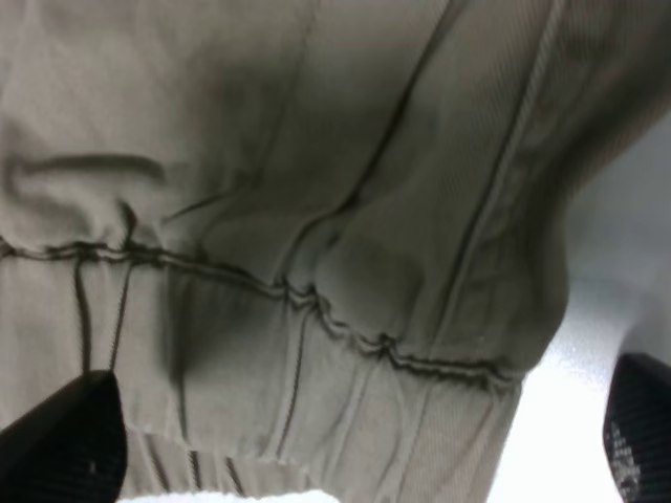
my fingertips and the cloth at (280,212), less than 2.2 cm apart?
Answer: no
